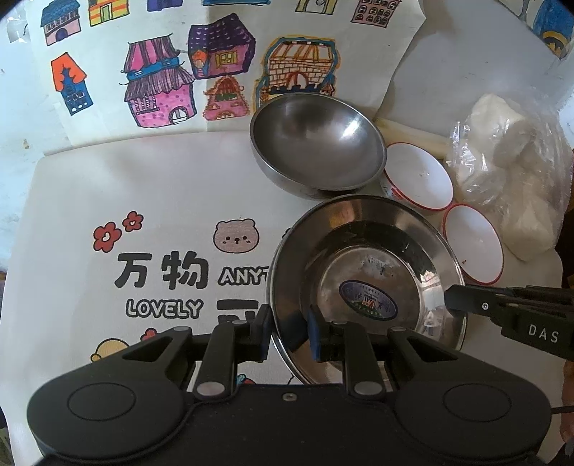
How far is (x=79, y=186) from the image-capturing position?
0.223m

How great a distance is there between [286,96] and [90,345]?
11.64 inches

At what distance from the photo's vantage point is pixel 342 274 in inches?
7.40

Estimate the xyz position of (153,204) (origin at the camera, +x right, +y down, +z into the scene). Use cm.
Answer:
(-13.1, -4.1, 23.0)

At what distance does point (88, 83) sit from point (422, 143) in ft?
1.293

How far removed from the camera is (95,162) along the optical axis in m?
0.237

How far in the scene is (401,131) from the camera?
289 millimetres

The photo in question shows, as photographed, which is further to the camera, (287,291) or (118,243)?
(118,243)

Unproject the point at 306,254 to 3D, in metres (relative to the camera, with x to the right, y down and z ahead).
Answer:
(0.011, 0.005, 0.178)

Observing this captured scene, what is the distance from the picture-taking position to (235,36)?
0.590ft

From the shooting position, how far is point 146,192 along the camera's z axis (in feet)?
0.766

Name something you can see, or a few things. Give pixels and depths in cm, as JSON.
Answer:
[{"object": "steel plate", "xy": [370, 251], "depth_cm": 19.8}, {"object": "steel bowl", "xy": [316, 140], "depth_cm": 24.4}]

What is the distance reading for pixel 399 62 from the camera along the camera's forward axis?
0.698 ft

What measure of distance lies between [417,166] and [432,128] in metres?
0.094

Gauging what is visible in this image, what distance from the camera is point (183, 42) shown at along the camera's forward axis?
0.173 m

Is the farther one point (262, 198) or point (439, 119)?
point (439, 119)

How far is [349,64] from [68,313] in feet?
1.184

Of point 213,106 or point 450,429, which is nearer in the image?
point 450,429
